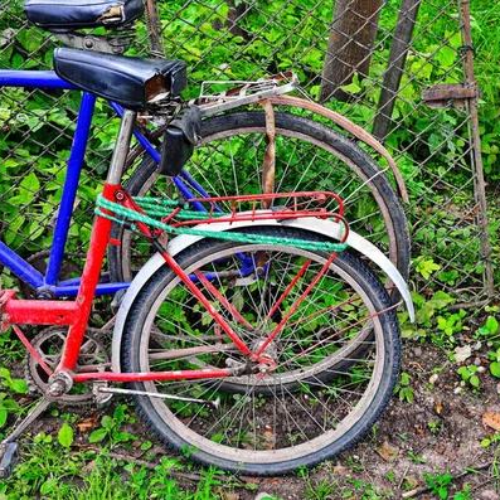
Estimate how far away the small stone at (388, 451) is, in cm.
318.9
